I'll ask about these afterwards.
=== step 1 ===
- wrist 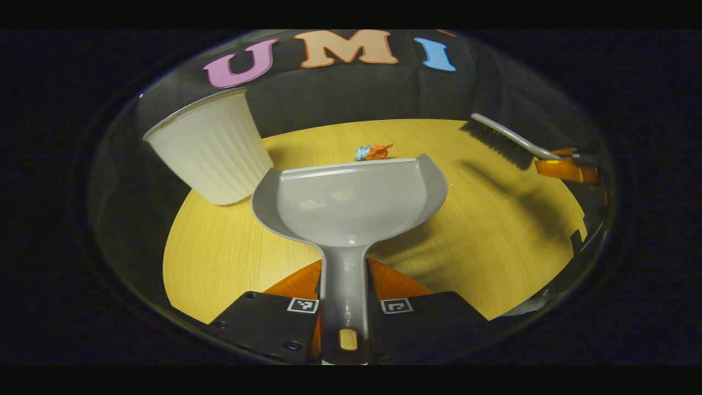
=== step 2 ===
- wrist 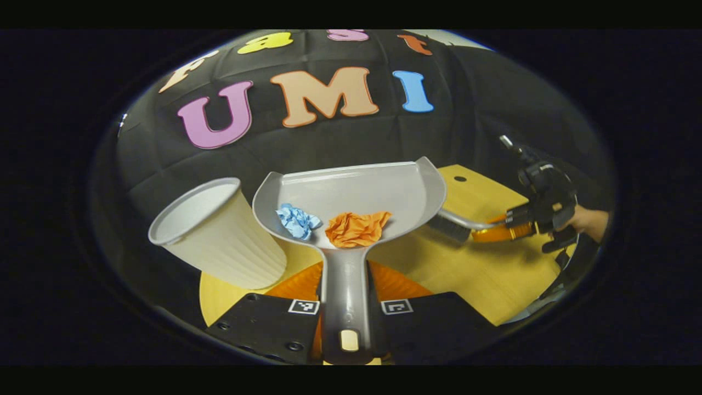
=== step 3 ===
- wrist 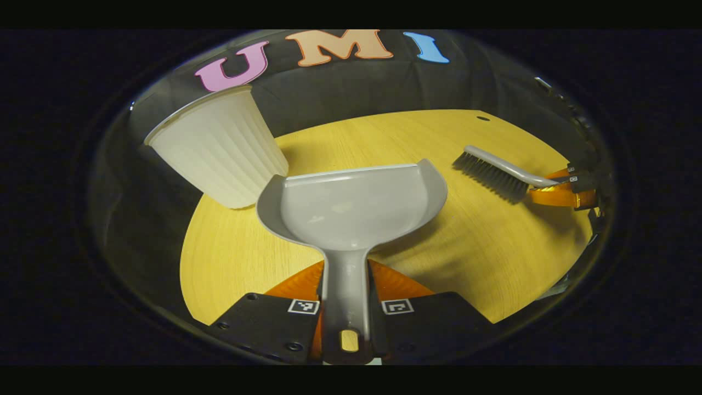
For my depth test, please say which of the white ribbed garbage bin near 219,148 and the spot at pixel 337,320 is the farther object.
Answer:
the white ribbed garbage bin near 219,148
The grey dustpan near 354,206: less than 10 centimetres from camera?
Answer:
no
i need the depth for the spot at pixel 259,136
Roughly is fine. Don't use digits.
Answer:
twenty-two centimetres
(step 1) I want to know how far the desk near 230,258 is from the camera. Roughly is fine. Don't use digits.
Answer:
twenty-two centimetres
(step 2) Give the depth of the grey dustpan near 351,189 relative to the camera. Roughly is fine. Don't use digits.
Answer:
twenty centimetres
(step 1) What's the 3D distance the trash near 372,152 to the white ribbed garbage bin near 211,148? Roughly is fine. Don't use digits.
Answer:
thirty-two centimetres
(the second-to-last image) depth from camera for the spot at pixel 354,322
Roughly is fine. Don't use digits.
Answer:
eight centimetres
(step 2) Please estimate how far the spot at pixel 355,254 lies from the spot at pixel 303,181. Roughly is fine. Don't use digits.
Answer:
thirteen centimetres
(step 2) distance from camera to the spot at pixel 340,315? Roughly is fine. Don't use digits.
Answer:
eight centimetres
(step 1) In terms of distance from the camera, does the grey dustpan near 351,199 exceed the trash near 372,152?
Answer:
no
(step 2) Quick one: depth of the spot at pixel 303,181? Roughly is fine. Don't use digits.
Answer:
twenty-two centimetres
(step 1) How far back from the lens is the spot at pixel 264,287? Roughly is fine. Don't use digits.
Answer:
nineteen centimetres
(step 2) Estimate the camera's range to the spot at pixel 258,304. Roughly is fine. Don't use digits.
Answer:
six centimetres
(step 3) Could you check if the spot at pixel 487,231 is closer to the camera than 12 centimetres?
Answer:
no
